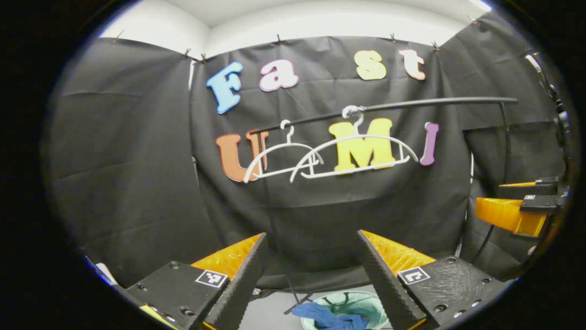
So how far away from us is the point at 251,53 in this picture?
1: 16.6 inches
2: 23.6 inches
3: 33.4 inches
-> 3: 33.4 inches
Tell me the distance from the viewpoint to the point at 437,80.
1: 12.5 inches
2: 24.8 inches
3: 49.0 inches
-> 2: 24.8 inches
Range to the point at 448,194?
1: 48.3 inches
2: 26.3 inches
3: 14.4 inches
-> 2: 26.3 inches
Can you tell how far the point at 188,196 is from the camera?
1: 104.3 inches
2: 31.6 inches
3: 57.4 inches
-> 2: 31.6 inches
